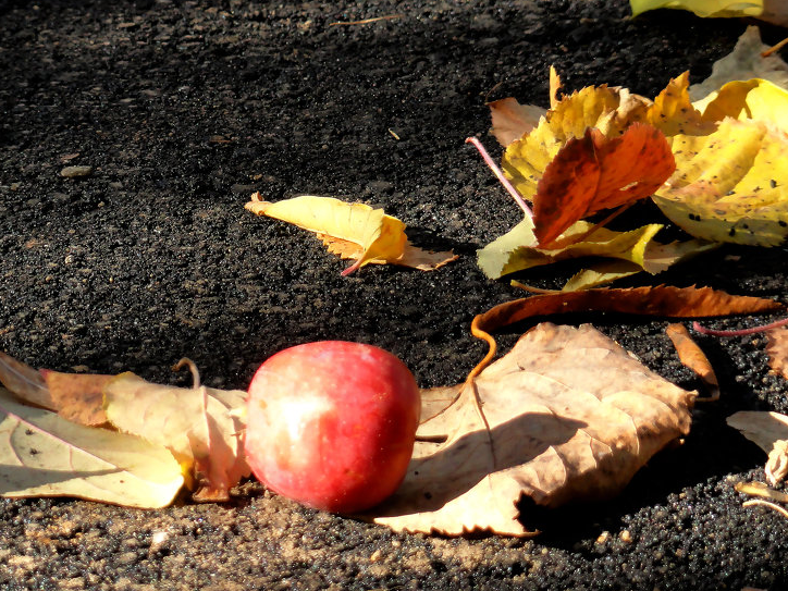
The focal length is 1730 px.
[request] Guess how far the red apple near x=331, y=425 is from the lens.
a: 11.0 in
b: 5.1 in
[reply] a
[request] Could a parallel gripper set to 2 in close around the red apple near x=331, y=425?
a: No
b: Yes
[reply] b
